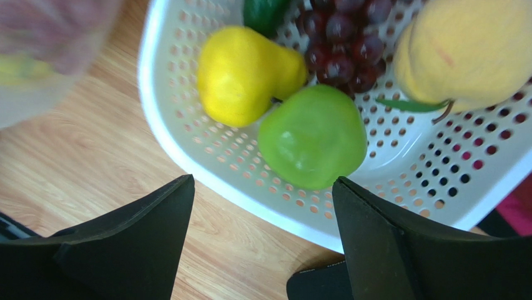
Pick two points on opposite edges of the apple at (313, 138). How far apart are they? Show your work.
Actual span ≈ 7.2 cm
Endpoints: (268, 166), (358, 112)
Apparent span = sqrt((358 - 268)^2 + (166 - 112)^2) = 105 px
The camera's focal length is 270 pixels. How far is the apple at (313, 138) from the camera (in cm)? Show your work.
Depth = focal length * actual span / apparent span = 270 * 7.2 / 105 = 18.5 cm
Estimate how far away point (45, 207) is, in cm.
35.8
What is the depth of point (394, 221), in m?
0.08
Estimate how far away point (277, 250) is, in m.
0.30
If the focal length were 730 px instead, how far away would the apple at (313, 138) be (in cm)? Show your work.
Depth = focal length * actual span / apparent span = 730 * 7.2 / 105 = 50.1 cm
